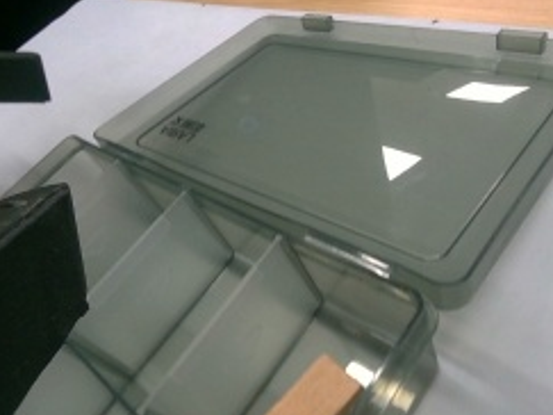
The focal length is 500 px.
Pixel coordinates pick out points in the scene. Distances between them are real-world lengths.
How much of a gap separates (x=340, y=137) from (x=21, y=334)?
182mm

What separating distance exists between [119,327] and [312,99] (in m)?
0.15

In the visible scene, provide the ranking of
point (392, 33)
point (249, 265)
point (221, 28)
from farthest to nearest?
point (221, 28) > point (392, 33) > point (249, 265)

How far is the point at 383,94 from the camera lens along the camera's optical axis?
0.783 feet

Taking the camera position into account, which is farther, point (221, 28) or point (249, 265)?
point (221, 28)

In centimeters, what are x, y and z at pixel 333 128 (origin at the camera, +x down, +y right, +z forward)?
(-3.8, 2.7, 23.7)

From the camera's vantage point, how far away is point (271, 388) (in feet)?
0.54

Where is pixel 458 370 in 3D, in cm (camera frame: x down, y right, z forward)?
(4.9, 5.5, 14.7)

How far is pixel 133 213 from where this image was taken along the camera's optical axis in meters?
0.22

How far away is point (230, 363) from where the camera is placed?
0.492ft

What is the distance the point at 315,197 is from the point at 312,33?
0.13 metres

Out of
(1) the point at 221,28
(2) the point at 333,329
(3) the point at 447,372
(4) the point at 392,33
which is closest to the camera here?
(3) the point at 447,372

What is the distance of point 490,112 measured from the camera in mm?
205

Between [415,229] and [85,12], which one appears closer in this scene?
[415,229]

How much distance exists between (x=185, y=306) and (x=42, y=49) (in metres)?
0.36

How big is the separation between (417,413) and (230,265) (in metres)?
0.09

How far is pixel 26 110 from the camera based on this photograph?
38.4 centimetres

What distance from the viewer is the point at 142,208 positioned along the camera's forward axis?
0.743 ft

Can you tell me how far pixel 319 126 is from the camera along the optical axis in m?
0.24

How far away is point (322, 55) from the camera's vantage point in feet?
0.91

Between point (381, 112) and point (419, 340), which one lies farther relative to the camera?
point (381, 112)

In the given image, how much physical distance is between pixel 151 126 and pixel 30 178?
67 mm

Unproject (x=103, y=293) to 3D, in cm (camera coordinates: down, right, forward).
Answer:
(2.9, -5.8, 16.8)
